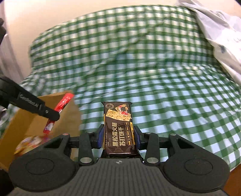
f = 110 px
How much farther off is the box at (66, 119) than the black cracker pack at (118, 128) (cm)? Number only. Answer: 17.7
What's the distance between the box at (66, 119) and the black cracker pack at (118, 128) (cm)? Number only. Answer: 24.0
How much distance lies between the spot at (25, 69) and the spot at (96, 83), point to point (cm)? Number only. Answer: 88.3
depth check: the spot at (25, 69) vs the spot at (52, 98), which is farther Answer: spot at (25, 69)
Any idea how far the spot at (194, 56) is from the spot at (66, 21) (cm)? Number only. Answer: 93.6
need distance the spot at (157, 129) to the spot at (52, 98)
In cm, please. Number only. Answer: 40.8
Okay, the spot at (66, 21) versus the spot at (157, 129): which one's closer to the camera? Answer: spot at (157, 129)
